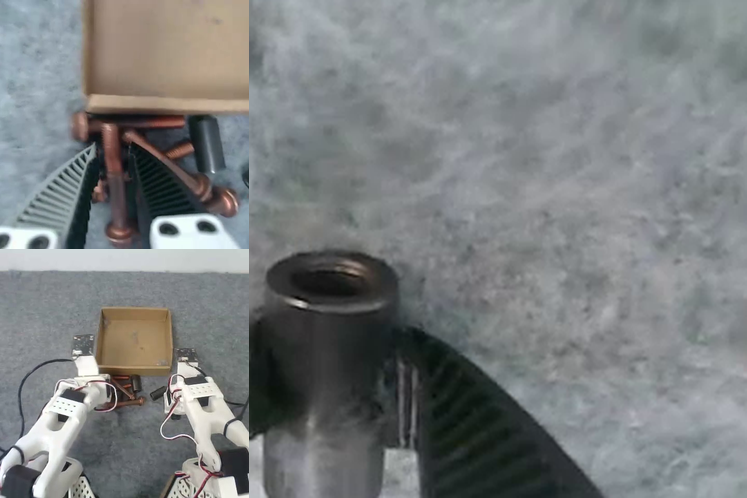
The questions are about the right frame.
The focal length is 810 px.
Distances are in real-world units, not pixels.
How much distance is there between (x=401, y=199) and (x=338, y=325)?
21mm

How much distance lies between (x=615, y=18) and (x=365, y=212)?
0.136 ft

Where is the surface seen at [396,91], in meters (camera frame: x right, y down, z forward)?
(-0.013, -0.021, 0.106)

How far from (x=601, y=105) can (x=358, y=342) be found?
0.145ft

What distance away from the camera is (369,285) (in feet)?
0.356

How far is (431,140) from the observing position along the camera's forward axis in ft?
0.358

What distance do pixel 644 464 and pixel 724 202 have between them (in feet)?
0.142

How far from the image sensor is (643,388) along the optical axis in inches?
5.00

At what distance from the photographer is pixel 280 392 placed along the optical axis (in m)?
0.107

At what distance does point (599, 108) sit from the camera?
110 mm

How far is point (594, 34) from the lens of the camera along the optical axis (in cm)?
10.6

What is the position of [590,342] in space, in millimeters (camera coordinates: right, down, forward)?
(13, 14, 124)

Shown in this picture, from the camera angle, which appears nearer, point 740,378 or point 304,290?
point 304,290

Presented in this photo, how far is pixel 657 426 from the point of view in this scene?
0.425ft

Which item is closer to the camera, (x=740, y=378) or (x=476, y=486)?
(x=476, y=486)

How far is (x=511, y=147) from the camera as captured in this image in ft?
0.363

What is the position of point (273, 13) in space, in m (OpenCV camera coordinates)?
(-0.028, -0.030, 0.100)

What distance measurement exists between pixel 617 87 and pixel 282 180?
46 mm

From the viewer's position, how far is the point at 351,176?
110 mm

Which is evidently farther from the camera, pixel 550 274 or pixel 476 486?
pixel 550 274

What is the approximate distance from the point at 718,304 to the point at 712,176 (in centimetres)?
2.0
